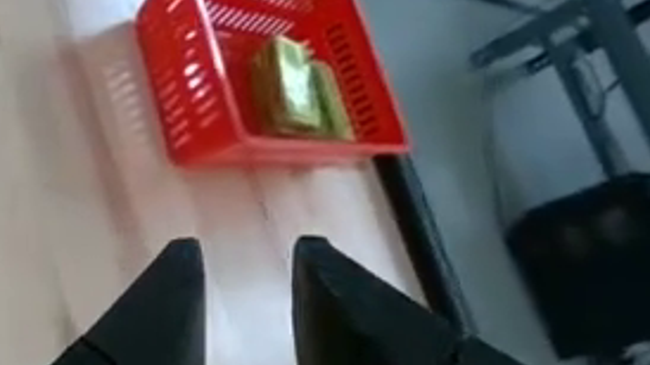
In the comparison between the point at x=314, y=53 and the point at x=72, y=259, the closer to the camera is the point at x=72, y=259.
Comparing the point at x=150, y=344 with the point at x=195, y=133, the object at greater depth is the point at x=195, y=133.
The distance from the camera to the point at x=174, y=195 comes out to 37.8 centimeters.
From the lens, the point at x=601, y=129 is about 329.6 centimeters away.
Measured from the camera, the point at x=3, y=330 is 27.8 centimeters away.
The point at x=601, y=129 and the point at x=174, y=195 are 314.4 centimeters apart.
